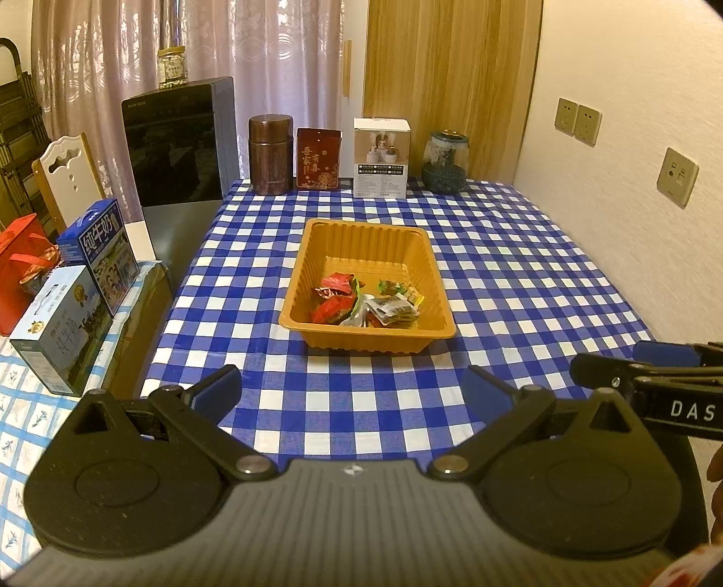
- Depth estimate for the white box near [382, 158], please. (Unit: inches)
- It's roughly 30.1 inches from the lens.
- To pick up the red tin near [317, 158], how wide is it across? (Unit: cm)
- About 10.4 centimetres across.
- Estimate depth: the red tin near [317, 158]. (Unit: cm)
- Approximately 78.9 centimetres.
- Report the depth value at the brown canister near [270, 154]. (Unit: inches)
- I'd estimate 29.7 inches.
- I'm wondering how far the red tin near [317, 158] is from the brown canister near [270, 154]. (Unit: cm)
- My estimate is 11.8 centimetres.
